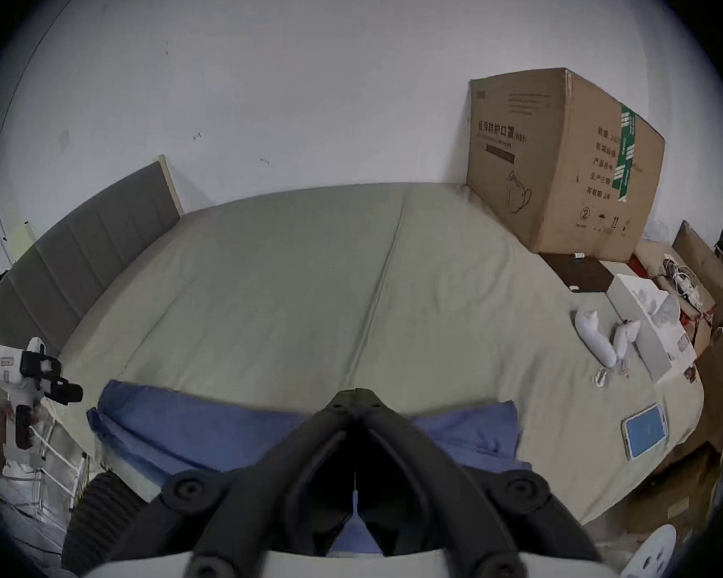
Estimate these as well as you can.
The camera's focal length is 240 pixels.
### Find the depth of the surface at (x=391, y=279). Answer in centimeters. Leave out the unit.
46.7

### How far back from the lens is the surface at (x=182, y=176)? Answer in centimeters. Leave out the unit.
92.6

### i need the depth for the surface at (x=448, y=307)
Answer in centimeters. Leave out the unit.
40.1

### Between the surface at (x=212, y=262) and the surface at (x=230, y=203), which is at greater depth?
surface at (x=230, y=203)

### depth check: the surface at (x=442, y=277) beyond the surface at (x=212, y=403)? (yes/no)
yes

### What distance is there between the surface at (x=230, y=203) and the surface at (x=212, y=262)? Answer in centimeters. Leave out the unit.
60.3

